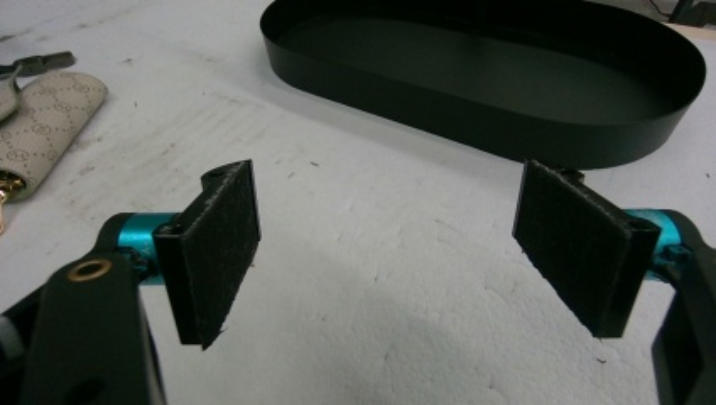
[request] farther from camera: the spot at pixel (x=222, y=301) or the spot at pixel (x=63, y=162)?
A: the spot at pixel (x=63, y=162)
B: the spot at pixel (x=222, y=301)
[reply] A
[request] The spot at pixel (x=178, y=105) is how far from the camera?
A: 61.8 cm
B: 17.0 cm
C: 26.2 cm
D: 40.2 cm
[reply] C
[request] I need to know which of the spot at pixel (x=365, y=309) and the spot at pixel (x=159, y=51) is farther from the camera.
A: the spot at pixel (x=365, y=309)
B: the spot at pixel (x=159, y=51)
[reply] B
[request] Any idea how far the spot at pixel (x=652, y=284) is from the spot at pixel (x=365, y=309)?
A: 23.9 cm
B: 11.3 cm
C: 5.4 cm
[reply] B
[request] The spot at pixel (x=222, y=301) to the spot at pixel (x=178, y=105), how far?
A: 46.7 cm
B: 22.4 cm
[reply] B
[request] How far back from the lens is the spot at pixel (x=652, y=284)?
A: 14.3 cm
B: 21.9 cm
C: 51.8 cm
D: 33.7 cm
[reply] A
